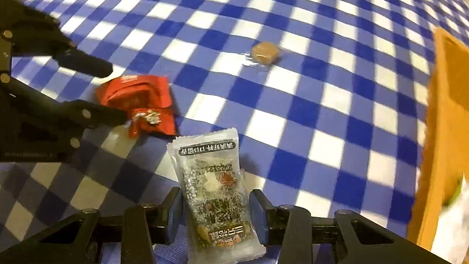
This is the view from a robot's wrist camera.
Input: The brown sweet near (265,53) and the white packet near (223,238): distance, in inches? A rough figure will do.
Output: about 7 inches
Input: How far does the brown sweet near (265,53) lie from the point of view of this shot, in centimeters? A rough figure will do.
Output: about 24 centimeters
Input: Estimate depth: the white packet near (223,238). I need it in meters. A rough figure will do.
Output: about 0.13 meters
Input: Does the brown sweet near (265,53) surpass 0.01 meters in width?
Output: yes
